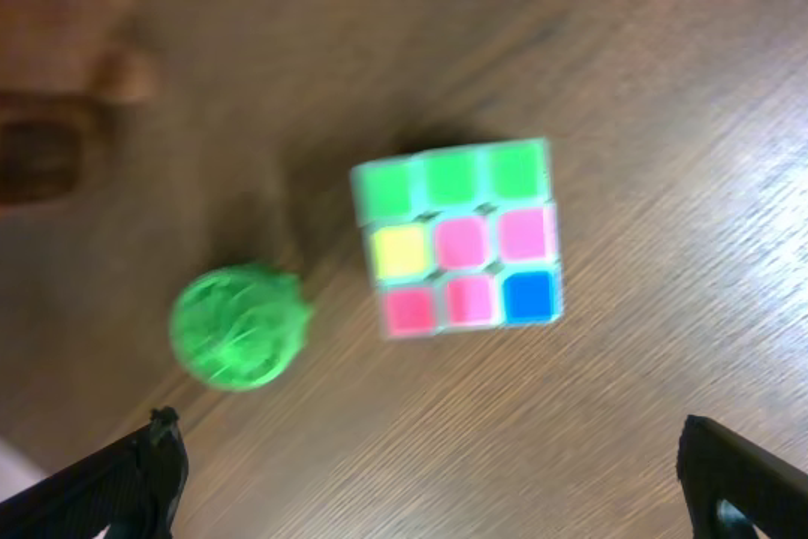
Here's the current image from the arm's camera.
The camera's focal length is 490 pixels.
(1) you're the gripper. is the multicoloured puzzle cube less than 4 centimetres from your fingertips?
(A) Yes (B) No
Solution: (B)
(2) In the wrist camera's image, what's the vertical gap between the brown plush toy and the gripper's pointing direction?
(A) down by 6.5 centimetres (B) up by 6.5 centimetres
Solution: (B)
(3) Sideways adjustment for the brown plush toy?
(A) left by 13.2 centimetres (B) right by 13.2 centimetres
Solution: (A)
(4) Forward gap along the tool axis between gripper tips and the brown plush toy?
(A) 5.5 centimetres (B) 10.9 centimetres
Solution: (B)
